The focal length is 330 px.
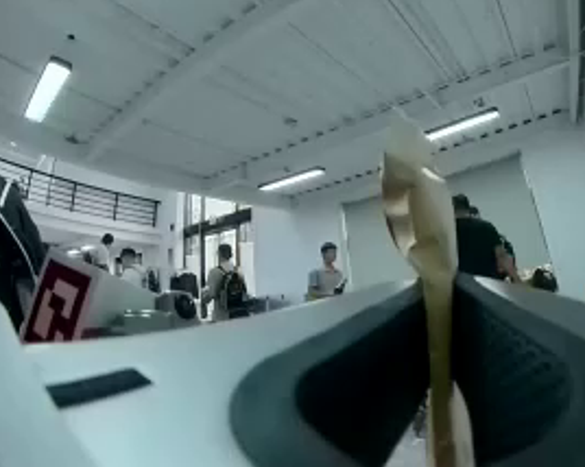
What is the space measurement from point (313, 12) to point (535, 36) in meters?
2.064

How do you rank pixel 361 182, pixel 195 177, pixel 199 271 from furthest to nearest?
pixel 199 271
pixel 195 177
pixel 361 182

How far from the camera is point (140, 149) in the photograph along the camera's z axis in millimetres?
4848

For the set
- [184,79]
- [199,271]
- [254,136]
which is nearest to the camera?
[184,79]

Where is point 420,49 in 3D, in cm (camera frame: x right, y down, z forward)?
(102.2, -158.3, 240.9)

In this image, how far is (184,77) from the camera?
2.683m

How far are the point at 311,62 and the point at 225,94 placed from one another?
1.041m

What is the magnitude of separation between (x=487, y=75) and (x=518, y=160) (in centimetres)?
190.0

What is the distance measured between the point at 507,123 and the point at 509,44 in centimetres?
189.5

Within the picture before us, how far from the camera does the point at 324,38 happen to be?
7.903 feet

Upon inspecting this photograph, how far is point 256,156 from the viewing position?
16.458 feet

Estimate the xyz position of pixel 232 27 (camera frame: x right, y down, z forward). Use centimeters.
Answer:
(-55.1, -144.6, 225.4)

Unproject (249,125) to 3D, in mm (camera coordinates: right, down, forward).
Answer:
(-559, -1251, 4037)

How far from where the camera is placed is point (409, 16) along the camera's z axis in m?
2.040

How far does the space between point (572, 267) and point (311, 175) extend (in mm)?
3913

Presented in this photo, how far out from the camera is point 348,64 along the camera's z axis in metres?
2.736

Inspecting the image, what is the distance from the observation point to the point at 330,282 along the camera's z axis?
399.3 centimetres

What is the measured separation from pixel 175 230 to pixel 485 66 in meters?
6.594

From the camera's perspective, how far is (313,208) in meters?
5.684

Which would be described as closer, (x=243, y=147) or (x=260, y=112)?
(x=260, y=112)

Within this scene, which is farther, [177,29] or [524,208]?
[524,208]

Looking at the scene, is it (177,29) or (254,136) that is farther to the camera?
(254,136)

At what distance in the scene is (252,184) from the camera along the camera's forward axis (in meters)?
5.342
